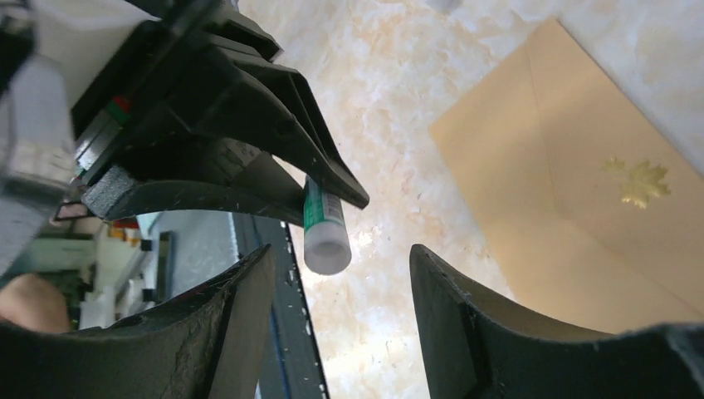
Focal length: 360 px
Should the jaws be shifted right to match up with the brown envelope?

yes

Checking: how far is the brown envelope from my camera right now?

Close to 0.20m.

